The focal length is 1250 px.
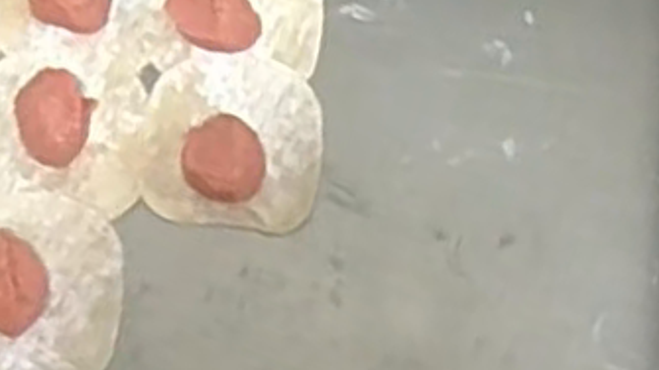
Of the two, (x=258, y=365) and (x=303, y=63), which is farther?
(x=303, y=63)

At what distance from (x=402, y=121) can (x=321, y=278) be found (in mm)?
81

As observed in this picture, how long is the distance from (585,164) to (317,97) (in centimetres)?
12.0

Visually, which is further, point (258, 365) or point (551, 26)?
point (551, 26)

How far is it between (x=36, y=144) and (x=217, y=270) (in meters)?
0.094

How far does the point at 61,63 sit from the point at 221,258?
117 millimetres

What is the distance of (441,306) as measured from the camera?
51.2 centimetres

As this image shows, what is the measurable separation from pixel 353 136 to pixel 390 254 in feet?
0.186

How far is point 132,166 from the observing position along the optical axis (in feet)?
1.766

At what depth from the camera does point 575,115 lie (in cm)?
54.9

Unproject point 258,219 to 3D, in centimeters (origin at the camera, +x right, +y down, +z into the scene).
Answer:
(-3.0, 1.5, 52.8)

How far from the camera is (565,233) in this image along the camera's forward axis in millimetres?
524

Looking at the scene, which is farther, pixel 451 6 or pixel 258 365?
pixel 451 6

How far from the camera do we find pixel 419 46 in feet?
1.856

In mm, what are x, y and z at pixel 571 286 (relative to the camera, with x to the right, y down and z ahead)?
(100, 42, 514)

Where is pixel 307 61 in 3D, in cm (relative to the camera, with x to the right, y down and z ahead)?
(-1.0, -5.5, 56.1)

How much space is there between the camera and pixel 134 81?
55.5 cm

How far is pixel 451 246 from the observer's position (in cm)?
52.4

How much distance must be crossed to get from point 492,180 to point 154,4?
0.172 metres

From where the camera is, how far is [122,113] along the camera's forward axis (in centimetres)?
54.9

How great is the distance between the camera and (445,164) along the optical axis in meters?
0.540
